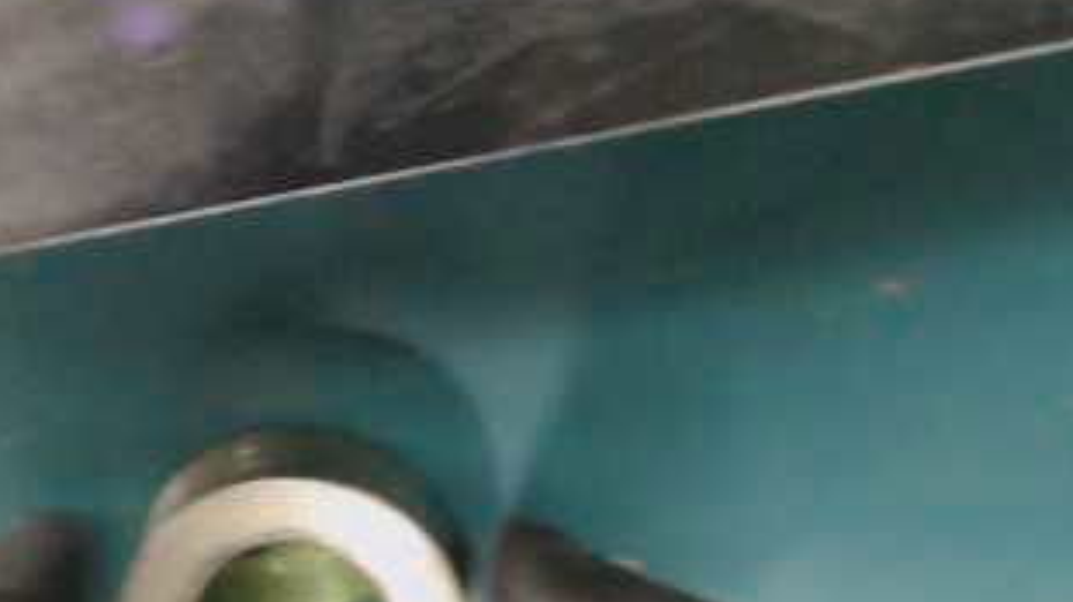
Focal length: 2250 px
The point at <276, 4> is 0.026 m above the table.
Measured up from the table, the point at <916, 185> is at 0.000 m.
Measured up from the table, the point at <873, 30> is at 0.026 m.
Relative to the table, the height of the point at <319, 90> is 0.026 m.
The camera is 0.156 m above the table.
